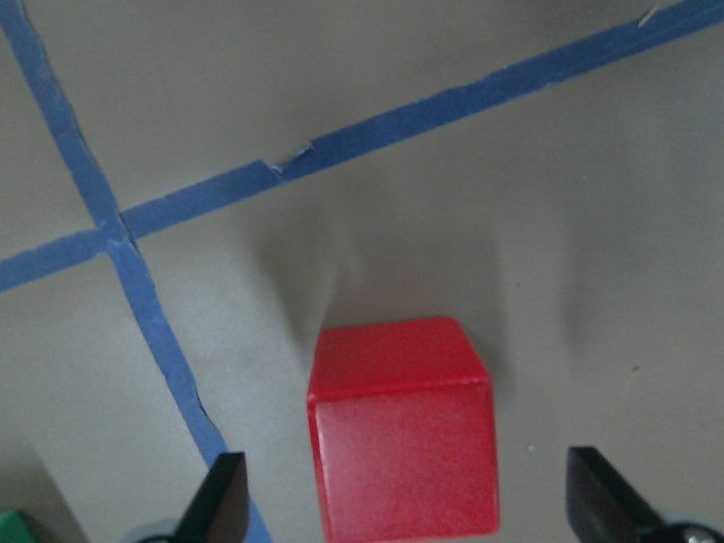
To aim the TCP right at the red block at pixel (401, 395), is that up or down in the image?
Up.
